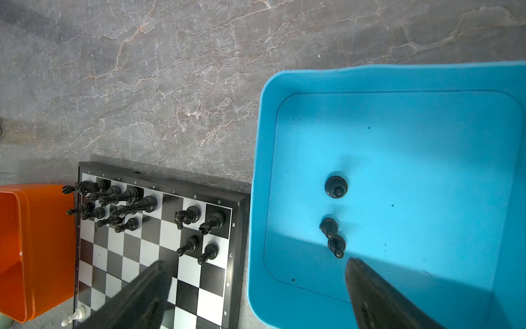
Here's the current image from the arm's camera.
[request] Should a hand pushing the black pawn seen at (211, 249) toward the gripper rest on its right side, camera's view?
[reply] no
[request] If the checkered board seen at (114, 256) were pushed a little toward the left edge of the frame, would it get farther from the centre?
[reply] yes
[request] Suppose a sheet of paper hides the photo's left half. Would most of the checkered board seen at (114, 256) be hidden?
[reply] yes
